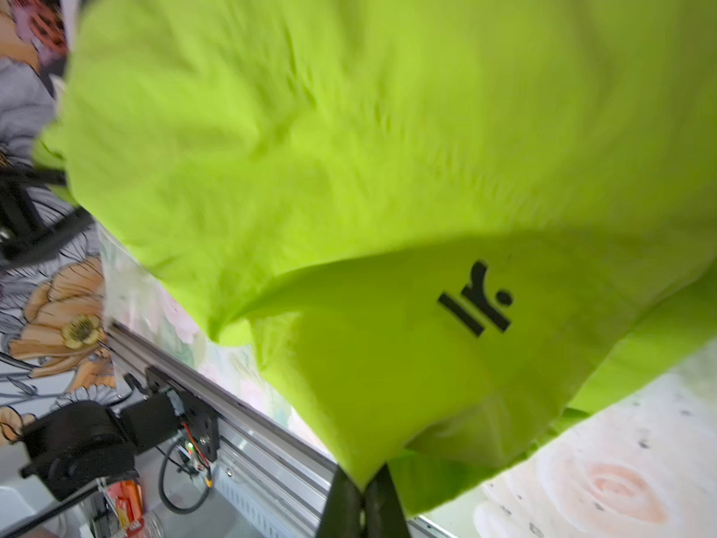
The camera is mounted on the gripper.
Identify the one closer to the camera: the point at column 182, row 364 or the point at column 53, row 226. The point at column 53, row 226 is in front.
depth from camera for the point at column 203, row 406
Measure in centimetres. I'd say 38.3cm.
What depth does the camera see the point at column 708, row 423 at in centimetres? Approximately 11.9cm.
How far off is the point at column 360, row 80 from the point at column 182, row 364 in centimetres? Best guess: 44.2cm.
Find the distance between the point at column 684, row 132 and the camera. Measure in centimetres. Roughly 10.8cm.
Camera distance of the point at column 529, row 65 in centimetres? The camera is 11.6cm from the point at column 529, row 65.
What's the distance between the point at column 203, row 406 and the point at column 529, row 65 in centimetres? ~44.5cm
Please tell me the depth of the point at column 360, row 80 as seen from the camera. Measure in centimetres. Depth: 12.8cm.
